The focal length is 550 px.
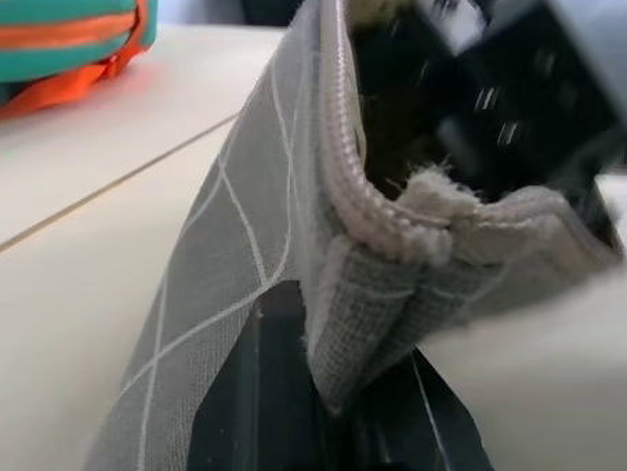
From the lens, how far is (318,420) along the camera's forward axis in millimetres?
60

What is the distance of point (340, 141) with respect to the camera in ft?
0.204

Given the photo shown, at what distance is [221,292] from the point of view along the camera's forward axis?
0.388 feet

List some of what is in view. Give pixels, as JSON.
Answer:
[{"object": "grey plaid pouch", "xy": [207, 279]}]

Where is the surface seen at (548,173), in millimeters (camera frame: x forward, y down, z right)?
(116, -13, 48)

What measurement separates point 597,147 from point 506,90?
21 millimetres

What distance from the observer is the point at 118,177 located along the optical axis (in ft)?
1.051

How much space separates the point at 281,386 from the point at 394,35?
0.305 ft

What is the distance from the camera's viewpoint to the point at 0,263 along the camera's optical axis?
0.799ft

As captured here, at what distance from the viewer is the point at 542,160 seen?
0.383ft

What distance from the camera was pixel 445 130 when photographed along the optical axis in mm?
129

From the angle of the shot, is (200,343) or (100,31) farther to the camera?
(100,31)

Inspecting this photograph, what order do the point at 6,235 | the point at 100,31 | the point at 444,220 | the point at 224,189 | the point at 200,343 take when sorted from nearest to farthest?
the point at 444,220 < the point at 200,343 < the point at 224,189 < the point at 6,235 < the point at 100,31

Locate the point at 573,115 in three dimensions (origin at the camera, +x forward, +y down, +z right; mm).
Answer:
(111, -23, 50)

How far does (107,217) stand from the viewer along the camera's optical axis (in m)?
0.278

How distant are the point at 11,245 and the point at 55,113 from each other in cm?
20.7

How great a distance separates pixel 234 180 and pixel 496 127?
62mm

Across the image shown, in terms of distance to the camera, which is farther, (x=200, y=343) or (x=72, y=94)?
(x=72, y=94)
